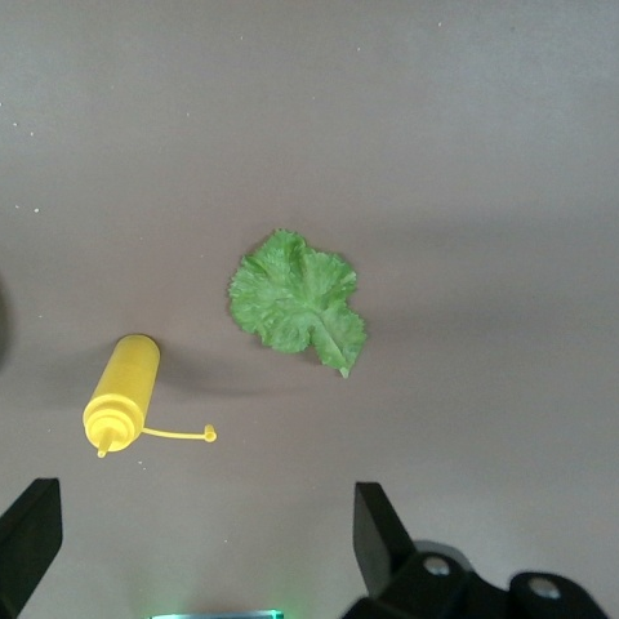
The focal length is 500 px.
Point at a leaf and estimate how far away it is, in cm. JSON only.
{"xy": [297, 304], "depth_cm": 49.5}
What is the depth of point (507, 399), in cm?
55.3
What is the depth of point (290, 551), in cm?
62.2
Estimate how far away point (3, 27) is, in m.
0.419
